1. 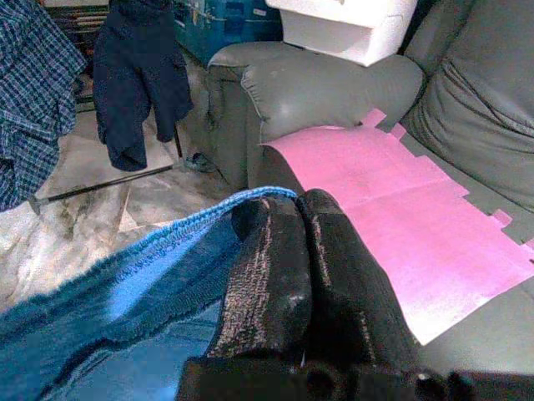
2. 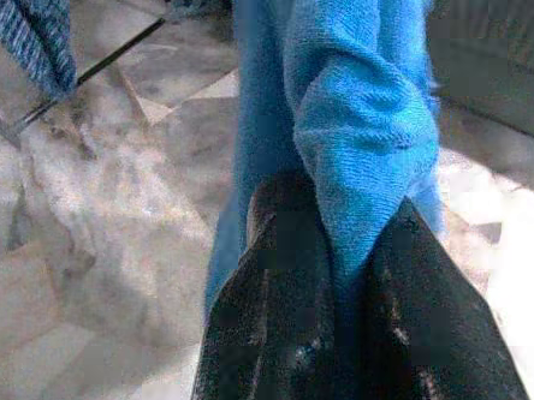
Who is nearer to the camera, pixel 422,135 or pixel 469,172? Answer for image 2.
Pixel 422,135 sits closer.
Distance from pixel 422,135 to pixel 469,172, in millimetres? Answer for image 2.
Estimated: 1017mm.
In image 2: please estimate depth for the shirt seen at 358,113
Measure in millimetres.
Close to 70mm.
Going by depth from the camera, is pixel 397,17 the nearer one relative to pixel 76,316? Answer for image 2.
Yes
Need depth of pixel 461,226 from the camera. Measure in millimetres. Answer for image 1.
707mm.
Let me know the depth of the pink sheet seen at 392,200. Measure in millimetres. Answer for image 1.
The depth is 752mm.
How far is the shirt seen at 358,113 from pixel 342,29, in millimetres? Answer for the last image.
Close to 16mm.
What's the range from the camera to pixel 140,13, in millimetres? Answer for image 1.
714mm, roughly.
